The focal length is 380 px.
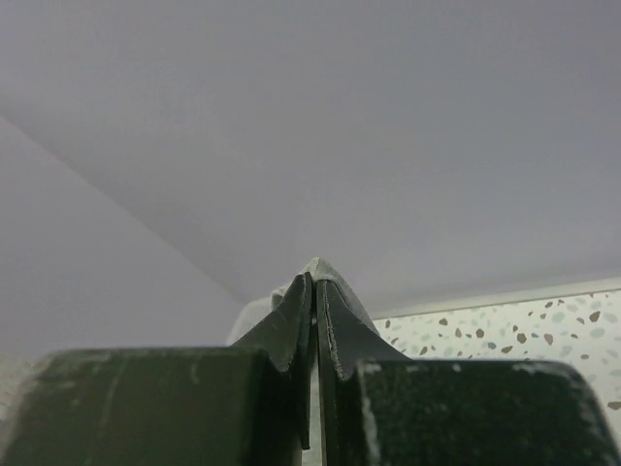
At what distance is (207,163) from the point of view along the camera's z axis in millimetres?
664

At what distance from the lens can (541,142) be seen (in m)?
0.47

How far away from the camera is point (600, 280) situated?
61.6 cm

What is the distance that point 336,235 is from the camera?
0.72 m

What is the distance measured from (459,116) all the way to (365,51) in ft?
0.46

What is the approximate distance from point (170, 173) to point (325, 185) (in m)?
0.30

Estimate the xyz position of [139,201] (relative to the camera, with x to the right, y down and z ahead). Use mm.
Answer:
(-383, -80, 813)

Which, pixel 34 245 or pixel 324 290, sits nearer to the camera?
pixel 324 290

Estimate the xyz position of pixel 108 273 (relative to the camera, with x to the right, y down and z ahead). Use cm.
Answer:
(-45.1, 7.4, 81.3)

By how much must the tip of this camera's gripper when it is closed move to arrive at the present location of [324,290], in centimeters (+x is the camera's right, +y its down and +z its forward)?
(0.3, -0.1, -2.6)

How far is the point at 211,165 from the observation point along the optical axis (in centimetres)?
66.6

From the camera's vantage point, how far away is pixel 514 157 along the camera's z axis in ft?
1.63

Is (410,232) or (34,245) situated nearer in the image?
(410,232)

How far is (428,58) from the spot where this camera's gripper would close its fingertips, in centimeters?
38.2

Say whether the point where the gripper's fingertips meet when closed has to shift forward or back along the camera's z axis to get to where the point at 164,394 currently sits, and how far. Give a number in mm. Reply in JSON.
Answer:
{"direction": "back", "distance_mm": 118}

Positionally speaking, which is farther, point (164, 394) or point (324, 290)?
point (324, 290)

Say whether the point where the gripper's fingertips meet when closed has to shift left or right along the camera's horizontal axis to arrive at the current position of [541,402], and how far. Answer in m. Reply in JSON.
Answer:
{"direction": "right", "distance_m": 0.020}

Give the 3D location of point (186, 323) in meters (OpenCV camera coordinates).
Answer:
(-0.322, 0.207, 0.932)

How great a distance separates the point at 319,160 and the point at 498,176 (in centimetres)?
25.7

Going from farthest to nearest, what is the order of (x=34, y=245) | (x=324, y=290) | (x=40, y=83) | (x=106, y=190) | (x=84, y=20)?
(x=106, y=190) > (x=34, y=245) > (x=40, y=83) > (x=84, y=20) > (x=324, y=290)

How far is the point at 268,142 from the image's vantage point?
589 mm

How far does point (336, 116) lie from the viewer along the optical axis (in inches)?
20.54

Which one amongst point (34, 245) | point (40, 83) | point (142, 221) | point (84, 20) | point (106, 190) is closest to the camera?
point (84, 20)

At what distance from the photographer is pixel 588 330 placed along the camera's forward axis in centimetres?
58.2

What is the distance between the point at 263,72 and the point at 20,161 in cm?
55.3

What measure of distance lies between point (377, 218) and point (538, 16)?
1.168 feet

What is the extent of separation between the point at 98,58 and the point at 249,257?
1.535 feet
